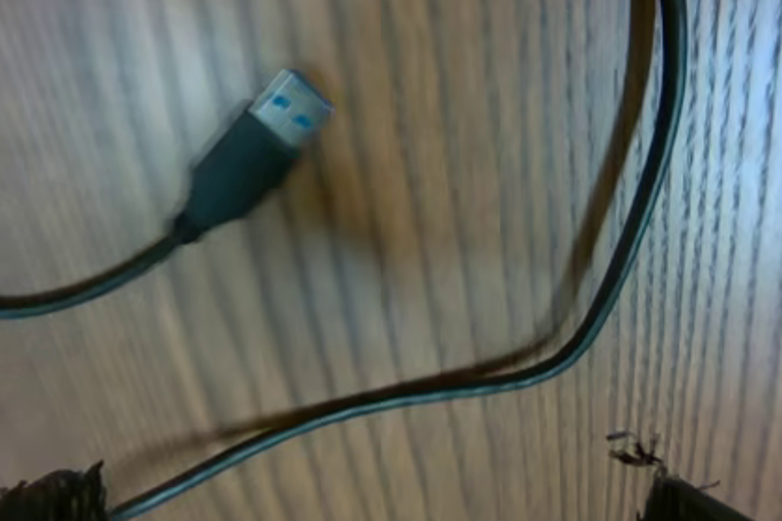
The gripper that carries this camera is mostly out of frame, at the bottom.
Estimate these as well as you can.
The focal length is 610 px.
Advance the TCP 3 cm along its approach direction: would it remain short of the black plug near 245,165?
Answer:
Yep.
Is the black plug near 245,165 leftwards compared to the claw?
Answer:
Yep.
camera image wise should i go up or down to be aiming at the black plug near 245,165
Answer:
up
